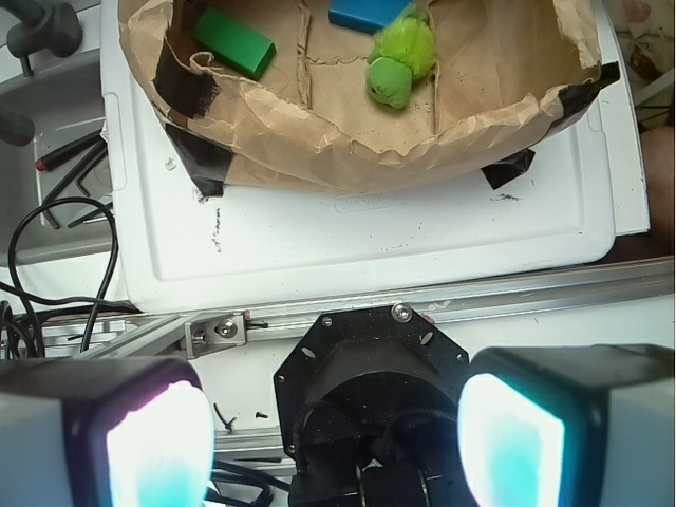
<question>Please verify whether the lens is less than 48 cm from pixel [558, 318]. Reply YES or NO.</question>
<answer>YES</answer>
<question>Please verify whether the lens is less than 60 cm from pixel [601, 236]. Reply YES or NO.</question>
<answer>YES</answer>
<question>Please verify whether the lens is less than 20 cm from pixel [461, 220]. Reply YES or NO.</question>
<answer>NO</answer>
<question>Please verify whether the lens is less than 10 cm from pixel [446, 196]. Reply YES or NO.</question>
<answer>NO</answer>
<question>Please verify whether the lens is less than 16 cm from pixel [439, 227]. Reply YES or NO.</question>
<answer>NO</answer>
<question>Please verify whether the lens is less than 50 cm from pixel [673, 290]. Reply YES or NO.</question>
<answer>YES</answer>
